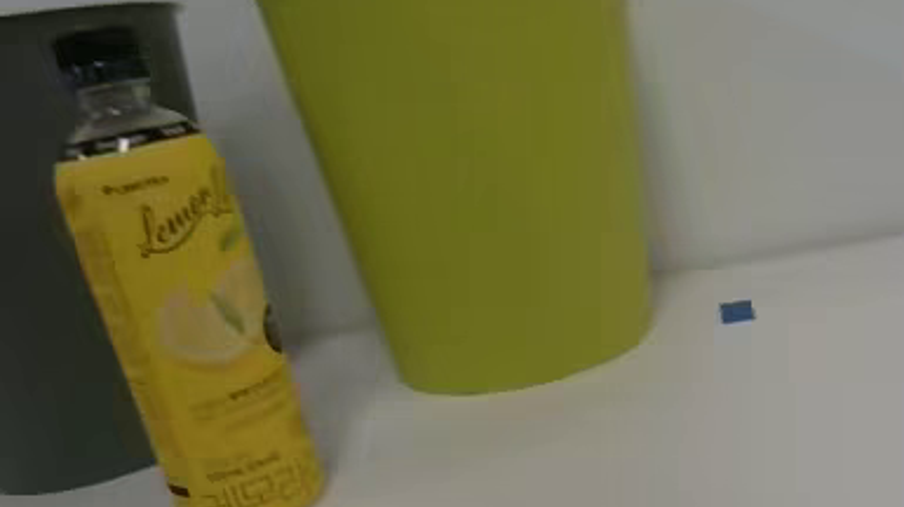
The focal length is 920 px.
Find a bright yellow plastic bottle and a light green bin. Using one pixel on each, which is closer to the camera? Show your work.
Bright yellow plastic bottle: at (193, 334), depth ≈ 35.6 cm
Light green bin: at (480, 137), depth ≈ 43.8 cm
Depths: 35.6 < 43.8
Answer: bright yellow plastic bottle
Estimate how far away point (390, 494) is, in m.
0.401
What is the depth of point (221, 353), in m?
0.363
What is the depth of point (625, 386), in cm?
46.4
